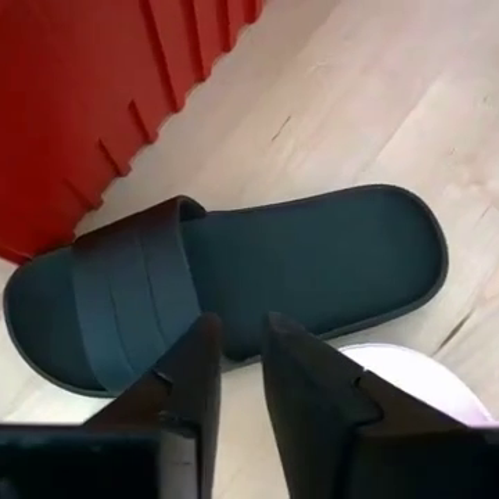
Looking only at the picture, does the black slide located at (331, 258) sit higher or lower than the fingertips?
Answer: higher
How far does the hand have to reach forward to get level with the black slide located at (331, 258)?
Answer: approximately 5.7in
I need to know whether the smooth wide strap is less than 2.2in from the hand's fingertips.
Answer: no
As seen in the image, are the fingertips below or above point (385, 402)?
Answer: above
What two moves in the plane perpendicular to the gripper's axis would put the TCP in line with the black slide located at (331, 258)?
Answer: right: 2.9in and down: 1.4in
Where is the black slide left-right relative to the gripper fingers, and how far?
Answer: right: 2.9in
